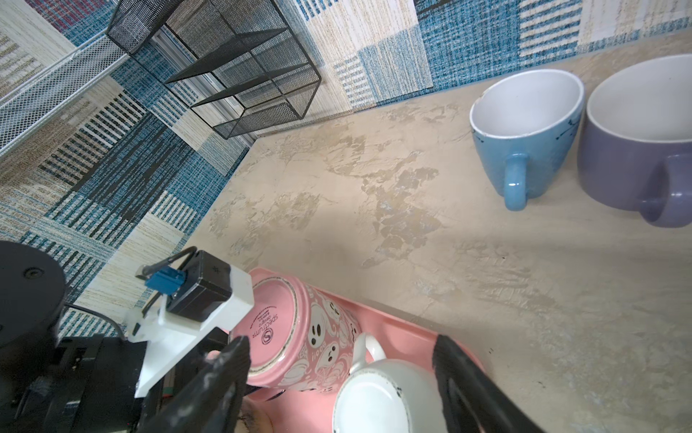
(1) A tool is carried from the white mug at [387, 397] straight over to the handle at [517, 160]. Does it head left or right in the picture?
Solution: right
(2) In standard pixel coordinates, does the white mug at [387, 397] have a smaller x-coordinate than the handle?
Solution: yes
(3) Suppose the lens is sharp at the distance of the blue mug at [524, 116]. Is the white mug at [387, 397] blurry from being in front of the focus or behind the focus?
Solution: in front of the focus
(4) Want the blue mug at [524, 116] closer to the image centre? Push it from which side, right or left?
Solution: right
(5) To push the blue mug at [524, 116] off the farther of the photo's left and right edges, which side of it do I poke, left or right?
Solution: right
